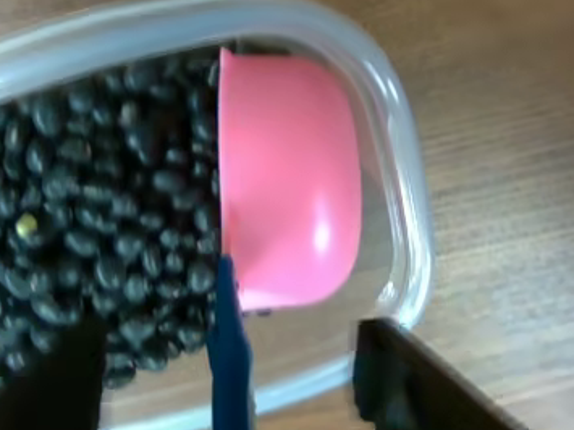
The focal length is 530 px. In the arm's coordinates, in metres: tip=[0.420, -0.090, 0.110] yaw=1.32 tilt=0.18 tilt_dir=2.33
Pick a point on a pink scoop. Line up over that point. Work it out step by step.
Pink scoop: at (288, 147)
Spot straight below the gripper: (223, 237)
Gap right in the image ~ 0.017 m
Gap up in the image ~ 0.023 m
Image right, in the arm's axes = (cos(yaw), sin(yaw)) = (cos(1.32), sin(1.32)) = (0.248, 0.969)
Image up, in the arm's axes = (-sin(yaw), cos(yaw)) = (-0.969, 0.248)
Move = gap right * image right + gap up * image up = 0.017 * (0.248, 0.969) + 0.023 * (-0.969, 0.248) = (-0.018, 0.022) m
Goal = tip + move = (0.420, -0.090) + (-0.018, 0.022) = (0.402, -0.068) m
Distance to move = sqrt((-0.018)**2 + 0.022**2) = 0.028 m
Lined up before the move (within 0.02 m)? 0.028 >= 0.02, so no
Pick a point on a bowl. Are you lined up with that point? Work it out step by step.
Bowl: at (117, 34)
Spot straight below the gripper: (223, 237)
Gap right in the image ~ -0.025 m
Gap up in the image ~ 0.052 m
Image right, in the arm's axes = (cos(yaw), sin(yaw)) = (cos(1.32), sin(1.32)) = (0.248, 0.969)
Image up, in the arm's axes = (-sin(yaw), cos(yaw)) = (-0.969, 0.248)
Move = gap right * image right + gap up * image up = -0.025 * (0.248, 0.969) + 0.052 * (-0.969, 0.248) = (-0.057, -0.011) m
Goal = tip + move = (0.420, -0.090) + (-0.057, -0.011) = (0.363, -0.101) m
Distance to move = sqrt((-0.057)**2 + (-0.011)**2) = 0.058 m
Lined up (within 0.02 m)? 0.058 >= 0.02, so no
